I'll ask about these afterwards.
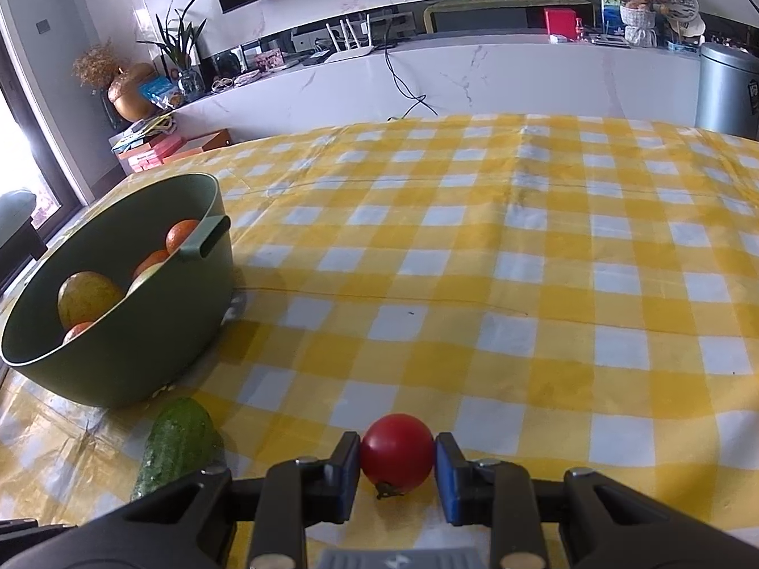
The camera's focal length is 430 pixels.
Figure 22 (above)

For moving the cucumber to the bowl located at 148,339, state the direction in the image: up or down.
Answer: up
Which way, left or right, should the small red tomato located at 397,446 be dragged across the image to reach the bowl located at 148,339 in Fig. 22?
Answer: left
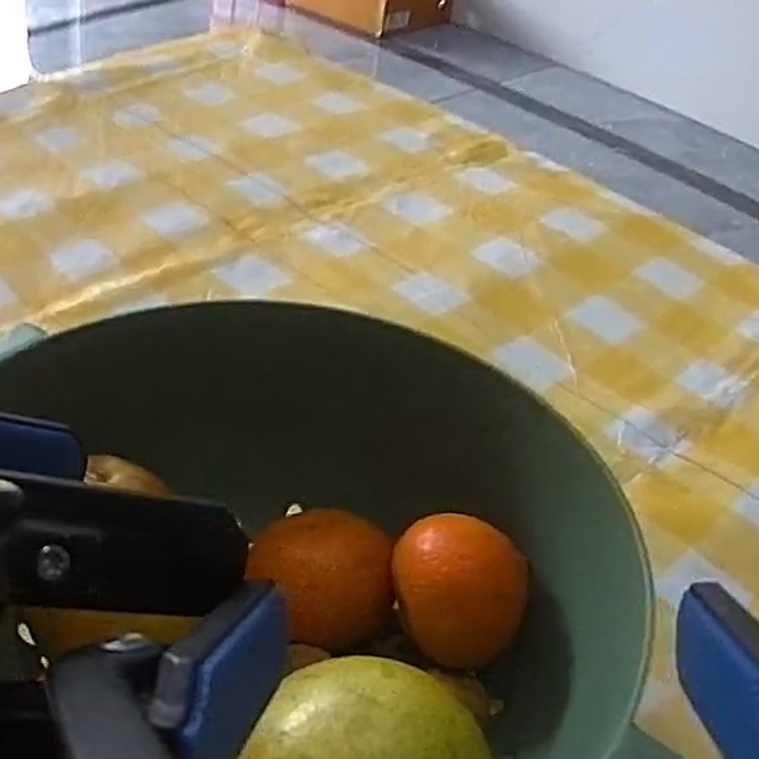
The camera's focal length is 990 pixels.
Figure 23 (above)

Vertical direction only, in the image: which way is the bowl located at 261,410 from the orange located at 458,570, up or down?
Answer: up
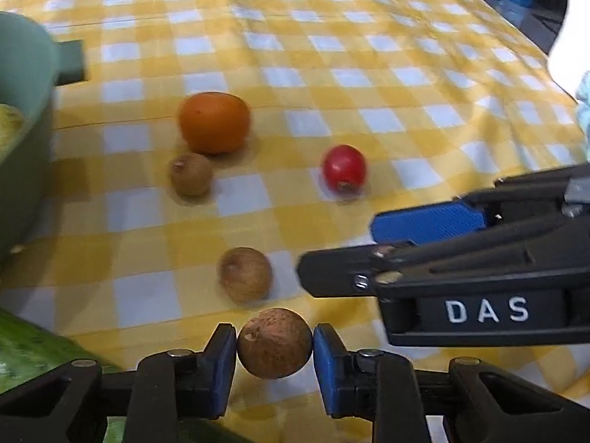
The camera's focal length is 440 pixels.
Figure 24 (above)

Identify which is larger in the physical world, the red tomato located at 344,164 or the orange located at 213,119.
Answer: the orange
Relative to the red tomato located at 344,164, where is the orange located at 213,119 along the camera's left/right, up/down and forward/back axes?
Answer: left by 3.0 in; up by 1.0 in; back by 0.3 in
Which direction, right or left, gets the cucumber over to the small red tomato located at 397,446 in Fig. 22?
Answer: right
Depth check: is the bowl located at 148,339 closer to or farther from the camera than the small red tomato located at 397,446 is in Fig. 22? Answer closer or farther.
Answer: farther
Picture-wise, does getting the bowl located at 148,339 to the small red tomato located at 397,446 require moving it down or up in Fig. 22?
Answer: down
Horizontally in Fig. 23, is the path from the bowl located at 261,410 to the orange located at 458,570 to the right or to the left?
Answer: right
